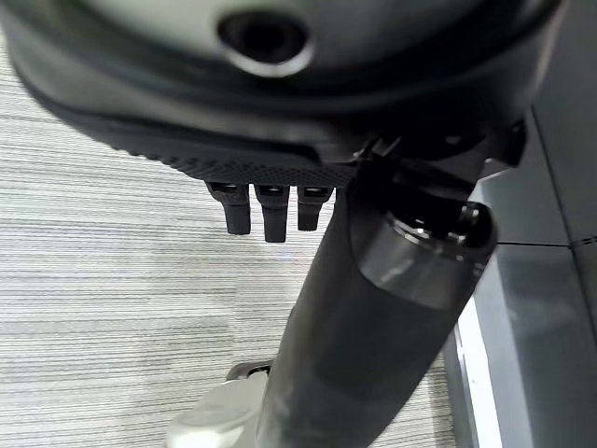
Q1. How far into the scene is the spot at pixel [43, 144], counting from the camera (centimeters)?
A1. Close to 57.8 centimetres.

Q2. The spot at pixel [477, 273] is how far from the spot at pixel [43, 144] (centimeters)?
A2. 80.8 centimetres

Q3. closer to camera: the spot at pixel [297, 252] or the spot at pixel [477, 273]?
A3. I'd say the spot at pixel [477, 273].

Q4. Checking: how far is the spot at pixel [150, 326] from my camera right now (centimeters)?
A4. About 54.6 centimetres.

Q5. Can you tell me which is farther away, the spot at pixel [366, 219] or the spot at pixel [297, 345]?
A5. The spot at pixel [297, 345] is more distant.

Q6. what is distance of the spot at pixel [354, 139] to the camera
Give it in centimeters.
A6. 6.4 centimetres from the camera.

Q7. Roughly how far is the spot at pixel [297, 345] from the spot at pixel [150, 326] in the actual scene (centimeters)?
A7. It's about 55.8 centimetres.

